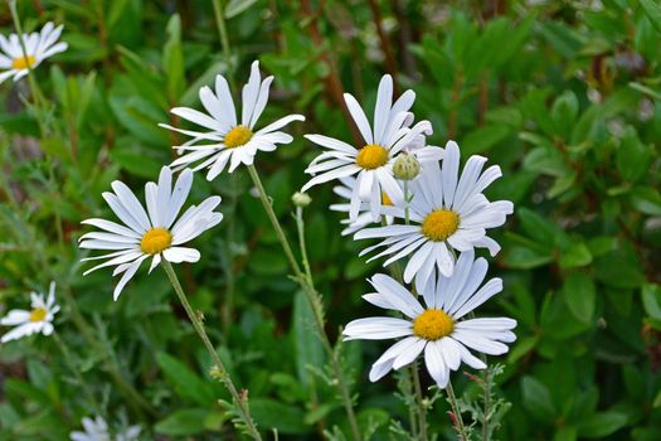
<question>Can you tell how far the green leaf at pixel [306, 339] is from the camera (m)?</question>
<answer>0.681 metres</answer>
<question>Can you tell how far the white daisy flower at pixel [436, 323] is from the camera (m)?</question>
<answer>0.481 metres</answer>
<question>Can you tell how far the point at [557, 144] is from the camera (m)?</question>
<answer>0.670 metres</answer>
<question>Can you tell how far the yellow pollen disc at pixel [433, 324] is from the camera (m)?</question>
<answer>0.481 metres</answer>
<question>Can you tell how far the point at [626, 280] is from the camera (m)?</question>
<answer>0.669 metres</answer>
